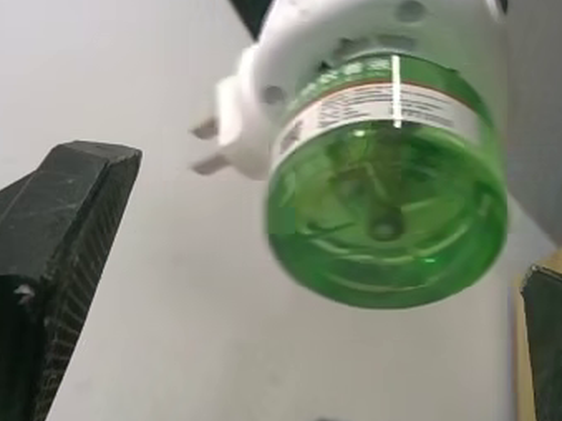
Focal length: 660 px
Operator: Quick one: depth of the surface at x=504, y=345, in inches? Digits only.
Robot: 20.3
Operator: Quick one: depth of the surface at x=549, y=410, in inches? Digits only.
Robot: 3.7
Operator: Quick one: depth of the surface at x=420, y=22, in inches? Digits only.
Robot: 5.4
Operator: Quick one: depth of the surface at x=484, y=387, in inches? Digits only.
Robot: 18.7
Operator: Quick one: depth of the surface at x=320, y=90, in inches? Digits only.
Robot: 5.2
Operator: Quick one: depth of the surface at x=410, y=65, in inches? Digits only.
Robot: 5.1
